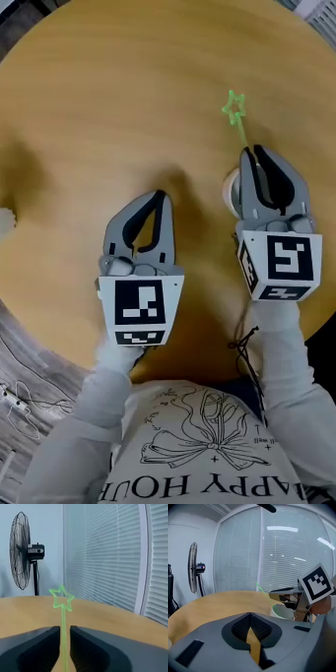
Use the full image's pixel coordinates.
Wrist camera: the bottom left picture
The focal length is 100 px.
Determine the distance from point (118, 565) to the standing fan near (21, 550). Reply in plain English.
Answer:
Best guess: 752 mm.
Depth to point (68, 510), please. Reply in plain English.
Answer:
Somewhere near 1089 mm.
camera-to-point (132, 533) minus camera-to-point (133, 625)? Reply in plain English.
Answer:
The gap is 104 mm.
